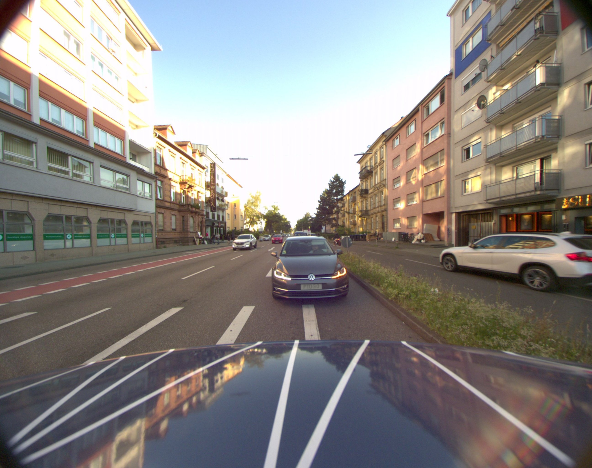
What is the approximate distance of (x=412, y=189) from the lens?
25.3 meters

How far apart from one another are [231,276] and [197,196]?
29.4m

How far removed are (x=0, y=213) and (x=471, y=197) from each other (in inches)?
1206

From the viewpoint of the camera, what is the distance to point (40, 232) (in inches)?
497

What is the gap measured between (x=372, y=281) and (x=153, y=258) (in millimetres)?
17745

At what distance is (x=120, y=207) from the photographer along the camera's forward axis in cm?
1802

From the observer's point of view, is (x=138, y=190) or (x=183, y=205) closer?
(x=138, y=190)

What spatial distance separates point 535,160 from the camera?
1261cm

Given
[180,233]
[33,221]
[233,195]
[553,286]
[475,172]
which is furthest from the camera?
[233,195]

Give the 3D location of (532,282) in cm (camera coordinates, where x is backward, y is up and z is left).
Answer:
(-540, -120, -611)

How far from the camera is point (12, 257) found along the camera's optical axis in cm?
1141

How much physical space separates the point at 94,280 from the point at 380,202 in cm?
3454

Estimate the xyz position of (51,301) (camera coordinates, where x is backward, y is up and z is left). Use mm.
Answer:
(-5780, -1822, 6817)

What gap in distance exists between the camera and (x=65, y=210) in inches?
554

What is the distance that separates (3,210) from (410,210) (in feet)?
109

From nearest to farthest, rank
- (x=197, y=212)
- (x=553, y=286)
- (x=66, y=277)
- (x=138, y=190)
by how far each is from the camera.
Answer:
(x=553, y=286) < (x=66, y=277) < (x=138, y=190) < (x=197, y=212)

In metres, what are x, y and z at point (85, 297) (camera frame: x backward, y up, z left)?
(-6.10, -1.80, 6.21)

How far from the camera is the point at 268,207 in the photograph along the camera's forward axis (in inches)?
2225

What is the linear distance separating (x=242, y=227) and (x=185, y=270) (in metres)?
44.5

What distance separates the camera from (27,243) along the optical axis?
39.7ft

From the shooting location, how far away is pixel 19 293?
269 inches

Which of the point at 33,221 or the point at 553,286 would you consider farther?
the point at 33,221
